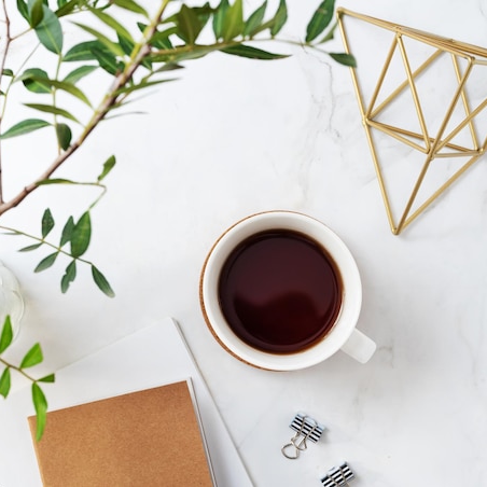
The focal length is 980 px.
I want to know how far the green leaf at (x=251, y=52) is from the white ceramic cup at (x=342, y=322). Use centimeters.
Somewhere around 20.2cm.
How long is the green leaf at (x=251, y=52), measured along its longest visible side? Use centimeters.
Probably 3.0cm.
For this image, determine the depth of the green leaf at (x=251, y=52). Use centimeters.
Maybe 44.5cm.
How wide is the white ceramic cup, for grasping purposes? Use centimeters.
9.1cm, roughly.
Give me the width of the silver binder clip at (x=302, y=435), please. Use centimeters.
Somewhere near 1.9cm.
